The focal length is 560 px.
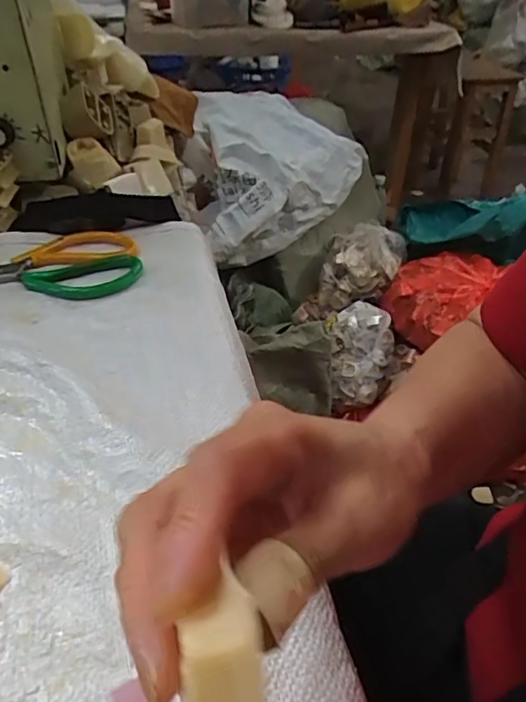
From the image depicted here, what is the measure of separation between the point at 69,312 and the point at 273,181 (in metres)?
0.92

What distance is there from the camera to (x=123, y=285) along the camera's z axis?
48.4cm

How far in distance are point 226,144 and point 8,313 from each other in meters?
0.96

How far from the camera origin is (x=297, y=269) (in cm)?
138.4

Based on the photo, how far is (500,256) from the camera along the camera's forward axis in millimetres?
1342

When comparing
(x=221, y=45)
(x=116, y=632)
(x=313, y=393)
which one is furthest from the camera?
(x=221, y=45)

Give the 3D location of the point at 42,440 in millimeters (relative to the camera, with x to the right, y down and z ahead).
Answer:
(-140, 57, 354)

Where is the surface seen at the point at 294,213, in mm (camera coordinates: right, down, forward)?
(75, -323, 1317)

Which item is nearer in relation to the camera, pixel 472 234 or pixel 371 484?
pixel 371 484

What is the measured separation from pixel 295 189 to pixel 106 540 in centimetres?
110.9

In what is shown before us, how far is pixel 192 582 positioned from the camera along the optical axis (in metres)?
0.14

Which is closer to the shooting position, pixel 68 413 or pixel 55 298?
pixel 68 413

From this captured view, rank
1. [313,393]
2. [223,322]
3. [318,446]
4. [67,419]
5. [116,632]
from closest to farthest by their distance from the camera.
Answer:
[318,446], [116,632], [67,419], [223,322], [313,393]

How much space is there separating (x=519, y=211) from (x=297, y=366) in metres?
0.71

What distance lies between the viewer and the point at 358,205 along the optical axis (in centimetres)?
166.9

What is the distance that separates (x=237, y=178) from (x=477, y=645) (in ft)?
3.76

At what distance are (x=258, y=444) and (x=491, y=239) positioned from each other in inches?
52.13

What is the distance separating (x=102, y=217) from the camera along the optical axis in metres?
0.55

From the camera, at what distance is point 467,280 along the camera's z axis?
4.014 ft

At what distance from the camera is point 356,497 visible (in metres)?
0.17

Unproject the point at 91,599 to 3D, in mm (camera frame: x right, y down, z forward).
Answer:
(-85, 122, 275)

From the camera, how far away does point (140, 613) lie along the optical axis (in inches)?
5.63

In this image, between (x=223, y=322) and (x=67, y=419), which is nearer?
(x=67, y=419)
